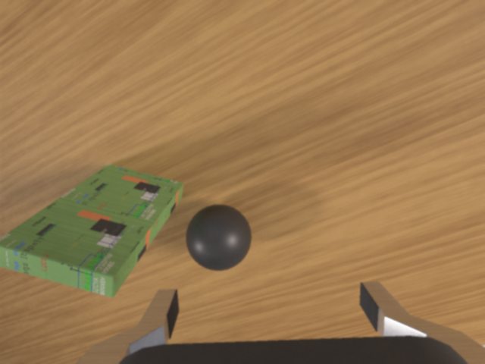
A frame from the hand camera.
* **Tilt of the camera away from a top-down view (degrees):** 25
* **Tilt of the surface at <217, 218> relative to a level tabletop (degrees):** 65
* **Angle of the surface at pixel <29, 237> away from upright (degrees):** 0
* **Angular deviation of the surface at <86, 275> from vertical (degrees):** 90
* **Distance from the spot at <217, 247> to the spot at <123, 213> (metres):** 0.082
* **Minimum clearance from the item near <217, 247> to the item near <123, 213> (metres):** 0.019
